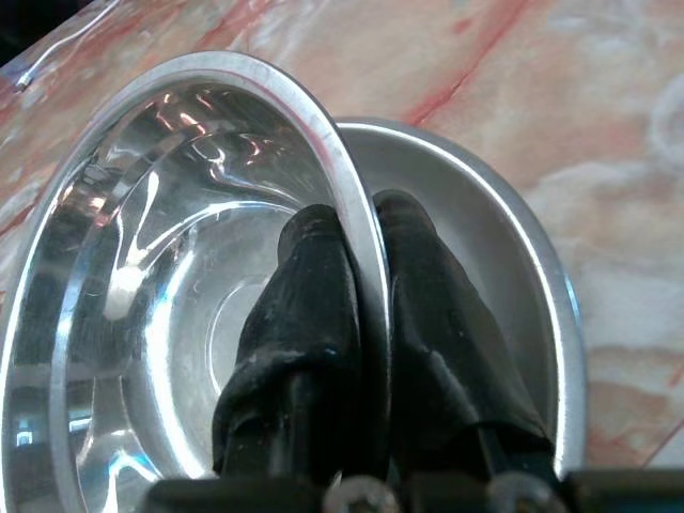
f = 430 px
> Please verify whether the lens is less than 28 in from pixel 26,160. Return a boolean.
True
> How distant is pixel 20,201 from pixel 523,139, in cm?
Between pixel 523,139 and pixel 20,201, the distance is 38 cm.
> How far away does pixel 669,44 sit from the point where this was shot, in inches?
Measured from the camera, pixel 669,44 is 7 in away.
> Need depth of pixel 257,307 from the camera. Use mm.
Measured from the camera, pixel 257,307 is 63 mm away.
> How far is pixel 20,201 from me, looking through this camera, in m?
Looking through the camera, pixel 20,201 is about 0.35 m away.
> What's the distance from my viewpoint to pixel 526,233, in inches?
Relative to the camera, pixel 526,233 sits at a depth of 5 in.
